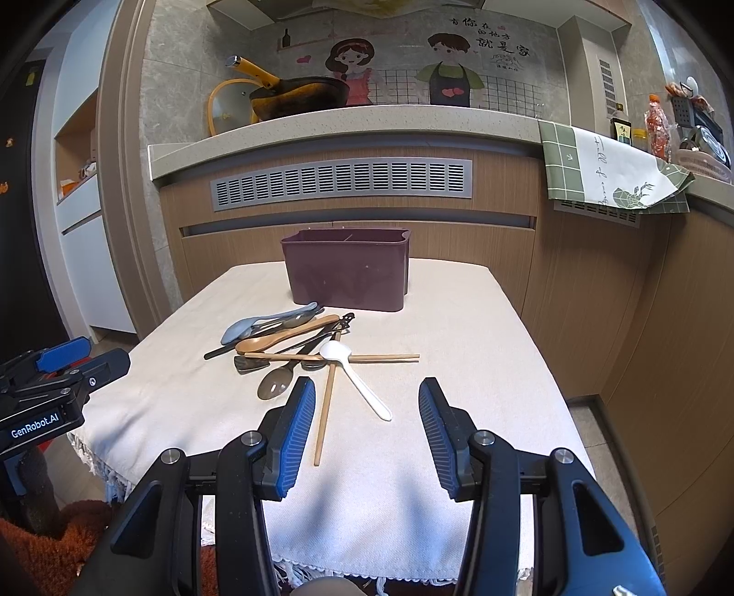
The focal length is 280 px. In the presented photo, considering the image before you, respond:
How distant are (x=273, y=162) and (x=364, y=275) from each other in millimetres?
366

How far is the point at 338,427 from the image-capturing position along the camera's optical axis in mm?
234

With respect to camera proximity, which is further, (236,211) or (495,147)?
(236,211)

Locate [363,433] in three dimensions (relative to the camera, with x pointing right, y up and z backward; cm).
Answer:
(-0.1, -10.5, -22.6)

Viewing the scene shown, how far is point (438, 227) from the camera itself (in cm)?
55.1

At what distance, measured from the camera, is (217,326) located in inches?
15.67

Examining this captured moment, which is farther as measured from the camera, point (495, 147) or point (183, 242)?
point (183, 242)

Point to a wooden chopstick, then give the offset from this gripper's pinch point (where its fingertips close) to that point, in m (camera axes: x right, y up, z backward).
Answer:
(325, 413), offset (-0.038, -0.058, -0.119)

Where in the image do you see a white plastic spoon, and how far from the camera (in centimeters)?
(356, 376), 28.8 centimeters

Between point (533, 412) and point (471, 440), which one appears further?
point (533, 412)

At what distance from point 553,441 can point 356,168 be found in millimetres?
551

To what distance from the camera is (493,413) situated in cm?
23.3

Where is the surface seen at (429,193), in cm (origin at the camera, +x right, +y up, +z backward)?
(12.8, 23.5, -52.0)

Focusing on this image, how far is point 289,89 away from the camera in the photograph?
559 millimetres

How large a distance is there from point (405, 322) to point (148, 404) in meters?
0.351

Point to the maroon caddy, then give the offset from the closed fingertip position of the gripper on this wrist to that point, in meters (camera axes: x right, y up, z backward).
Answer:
(347, 271), offset (-0.026, 0.093, -0.265)

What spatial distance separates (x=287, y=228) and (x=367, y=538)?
0.593m

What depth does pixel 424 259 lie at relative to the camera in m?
0.588

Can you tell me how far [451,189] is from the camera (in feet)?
1.667

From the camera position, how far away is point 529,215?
0.500 metres

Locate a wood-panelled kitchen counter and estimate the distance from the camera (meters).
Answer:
(344, 122), 0.452 meters

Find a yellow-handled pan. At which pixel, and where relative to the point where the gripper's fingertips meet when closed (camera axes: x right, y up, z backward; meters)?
(298, 96), offset (-0.180, 0.616, -0.457)
